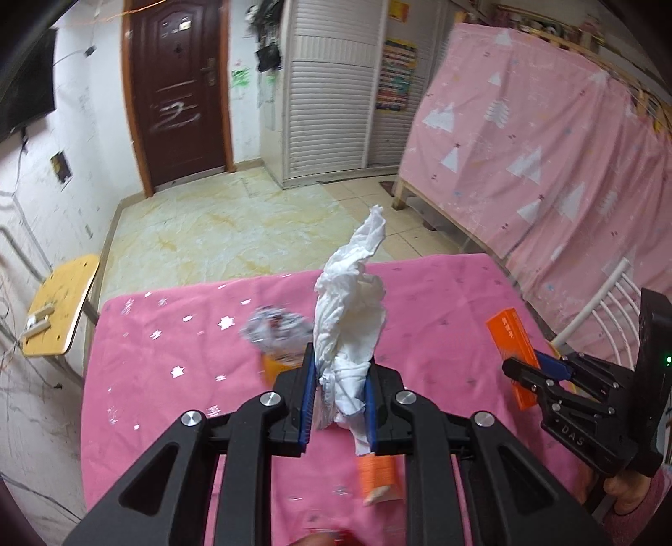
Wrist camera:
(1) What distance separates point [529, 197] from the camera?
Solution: 99.0 cm
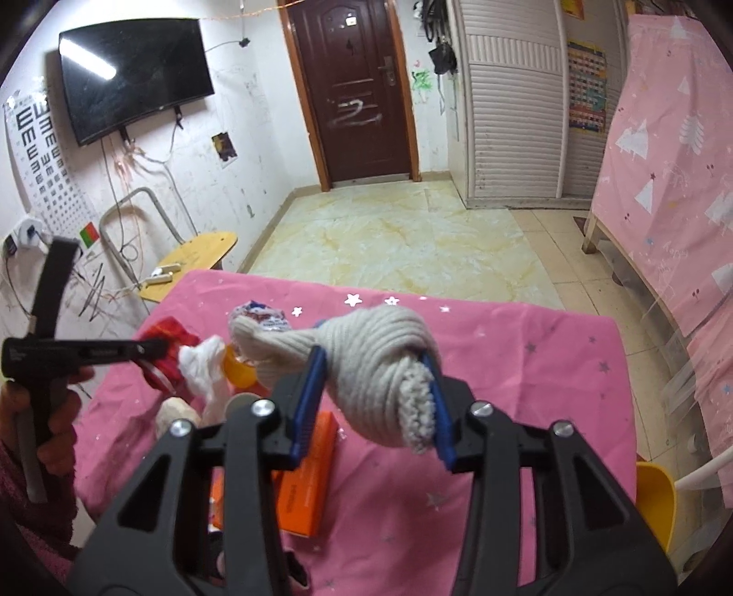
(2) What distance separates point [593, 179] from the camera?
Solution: 157.1 cm
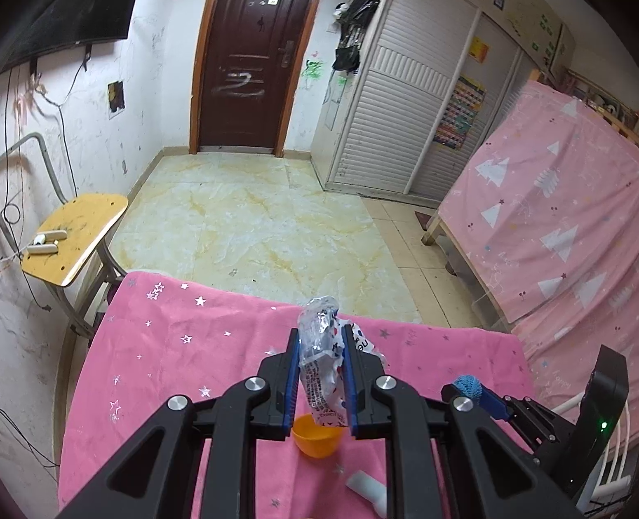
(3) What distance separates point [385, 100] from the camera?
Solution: 150.7 cm
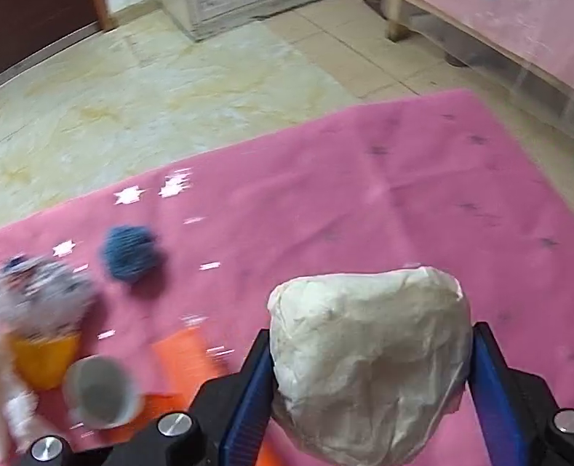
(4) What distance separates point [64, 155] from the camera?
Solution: 156.8 cm
